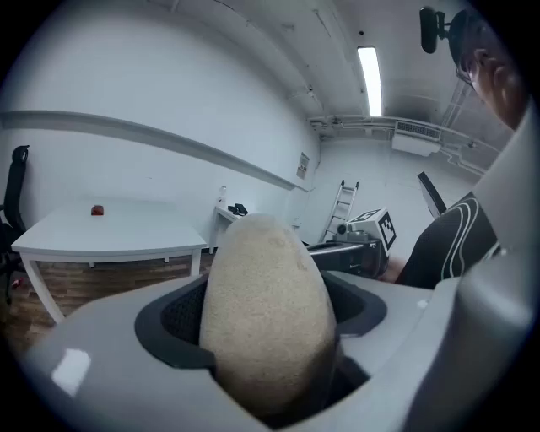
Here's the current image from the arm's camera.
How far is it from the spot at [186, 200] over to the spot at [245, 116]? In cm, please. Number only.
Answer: 122.4
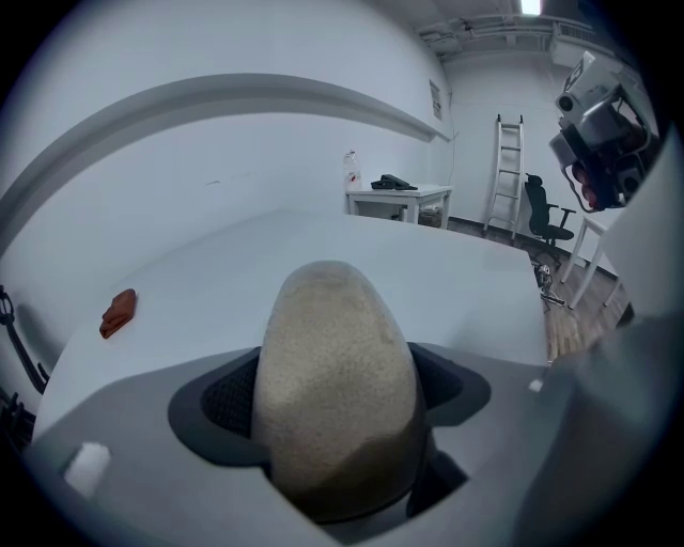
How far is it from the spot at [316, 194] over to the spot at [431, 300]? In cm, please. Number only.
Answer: 98.2
